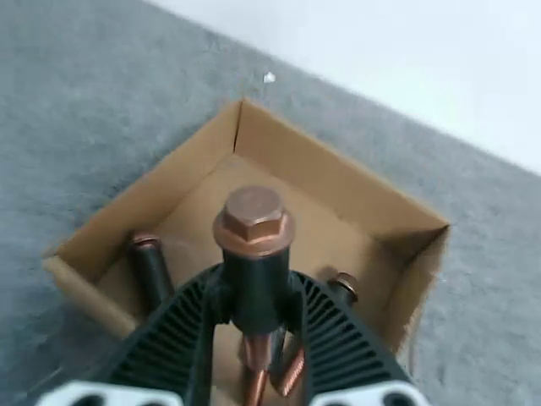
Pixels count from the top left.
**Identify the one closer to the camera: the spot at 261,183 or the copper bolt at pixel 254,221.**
Of the spot at 261,183 and the copper bolt at pixel 254,221, the lower depth value goes to the copper bolt at pixel 254,221.

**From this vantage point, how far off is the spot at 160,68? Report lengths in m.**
The spot at 160,68 lies at roughly 0.353 m from the camera.

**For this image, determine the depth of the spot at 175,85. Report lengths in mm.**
Measured from the camera, the spot at 175,85 is 342 mm away.

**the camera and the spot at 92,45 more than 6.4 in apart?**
yes

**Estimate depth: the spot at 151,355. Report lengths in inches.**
The camera sees the spot at 151,355 at a depth of 3.3 in.

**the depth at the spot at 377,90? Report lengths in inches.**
The estimated depth of the spot at 377,90 from the camera is 14.2 in.

